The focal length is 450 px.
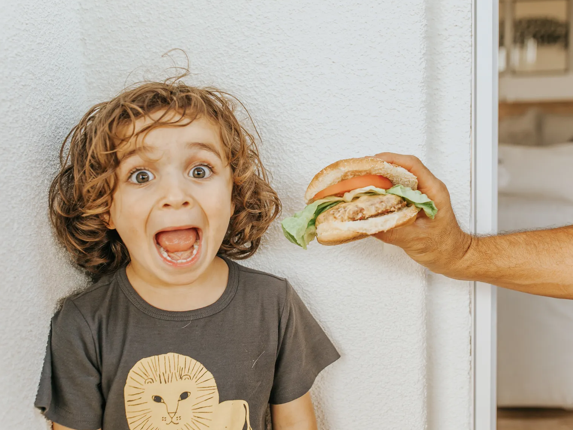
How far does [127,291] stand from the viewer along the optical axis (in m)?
0.85

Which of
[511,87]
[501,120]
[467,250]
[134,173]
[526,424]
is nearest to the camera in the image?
[134,173]

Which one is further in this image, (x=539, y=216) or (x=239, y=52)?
(x=539, y=216)

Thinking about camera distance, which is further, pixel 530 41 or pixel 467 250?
pixel 530 41

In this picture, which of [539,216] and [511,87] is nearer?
[539,216]

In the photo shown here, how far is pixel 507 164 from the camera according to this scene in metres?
2.19

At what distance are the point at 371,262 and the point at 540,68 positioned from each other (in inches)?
127

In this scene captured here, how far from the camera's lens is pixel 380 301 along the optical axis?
3.29 feet

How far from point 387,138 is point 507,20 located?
307 cm

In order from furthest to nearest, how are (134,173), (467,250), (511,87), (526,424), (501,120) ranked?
(511,87) → (526,424) → (501,120) → (467,250) → (134,173)

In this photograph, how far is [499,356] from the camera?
80.8 inches

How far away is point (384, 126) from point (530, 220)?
4.42 feet

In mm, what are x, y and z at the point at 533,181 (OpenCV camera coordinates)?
(1178, -160, 2111)

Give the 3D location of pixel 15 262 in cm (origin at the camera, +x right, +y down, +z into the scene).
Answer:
(-43, 8, 72)

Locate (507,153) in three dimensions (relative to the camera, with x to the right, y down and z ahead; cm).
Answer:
(113, -31, 226)

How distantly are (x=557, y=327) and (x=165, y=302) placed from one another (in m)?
1.90

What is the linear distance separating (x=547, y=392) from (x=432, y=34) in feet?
6.17

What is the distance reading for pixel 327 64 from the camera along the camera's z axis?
92 centimetres

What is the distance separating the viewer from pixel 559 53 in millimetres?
3416

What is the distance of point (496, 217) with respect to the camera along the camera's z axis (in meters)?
1.01

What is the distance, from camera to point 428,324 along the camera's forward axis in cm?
105

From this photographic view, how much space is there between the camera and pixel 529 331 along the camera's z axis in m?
2.03

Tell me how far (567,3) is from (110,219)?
3.90 meters
